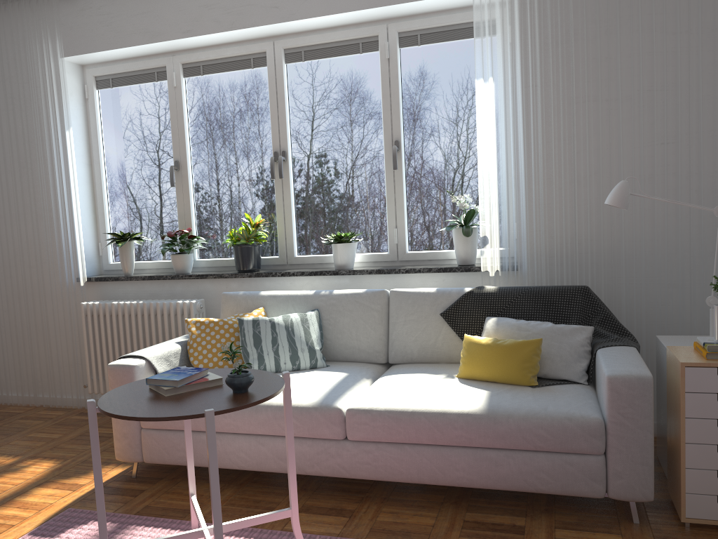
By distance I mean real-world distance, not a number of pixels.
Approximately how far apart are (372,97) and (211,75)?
1.16m

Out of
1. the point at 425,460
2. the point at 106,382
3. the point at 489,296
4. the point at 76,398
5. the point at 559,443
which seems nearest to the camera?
the point at 559,443

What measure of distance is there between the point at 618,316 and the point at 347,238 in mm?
1583

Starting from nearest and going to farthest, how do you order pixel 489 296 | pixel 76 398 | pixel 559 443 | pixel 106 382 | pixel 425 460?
pixel 559 443
pixel 425 460
pixel 489 296
pixel 106 382
pixel 76 398

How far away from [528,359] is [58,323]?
131 inches

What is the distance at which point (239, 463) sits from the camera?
2.85 meters

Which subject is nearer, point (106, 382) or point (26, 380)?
point (106, 382)

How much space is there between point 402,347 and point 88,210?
2634 mm

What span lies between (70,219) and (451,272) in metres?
2.64

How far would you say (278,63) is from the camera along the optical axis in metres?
4.03

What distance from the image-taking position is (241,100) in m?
4.18

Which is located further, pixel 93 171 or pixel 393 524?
pixel 93 171

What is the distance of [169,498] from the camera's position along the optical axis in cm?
286

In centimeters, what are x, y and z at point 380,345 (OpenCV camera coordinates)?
(12, 35, 338)

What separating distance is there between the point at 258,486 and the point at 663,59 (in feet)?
9.47

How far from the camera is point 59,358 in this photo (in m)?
4.44

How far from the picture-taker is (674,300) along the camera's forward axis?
3204mm

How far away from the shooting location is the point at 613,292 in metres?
3.29

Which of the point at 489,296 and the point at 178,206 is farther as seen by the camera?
the point at 178,206

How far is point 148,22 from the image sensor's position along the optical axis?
4040mm

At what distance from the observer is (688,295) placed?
318 centimetres

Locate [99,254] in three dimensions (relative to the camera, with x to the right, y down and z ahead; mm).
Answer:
(-1910, -191, 4583)

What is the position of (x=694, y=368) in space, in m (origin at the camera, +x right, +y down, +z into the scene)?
(1.23, 0.32, 2.28)
